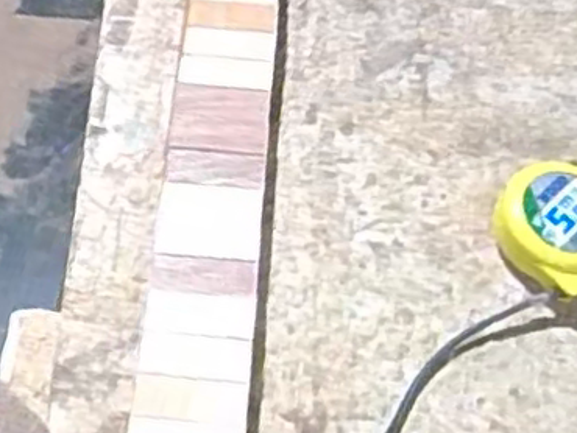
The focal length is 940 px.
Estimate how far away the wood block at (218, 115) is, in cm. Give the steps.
Opposite edges: (172, 115), (267, 123)
True size ≈ 5.7 cm
Size in the image = √((267 − 172)² + (123 − 115)²) = 95 px
Depth = focal length × true size ÷ size in the image = 940 × 5.7 ÷ 95 = 56.4 cm
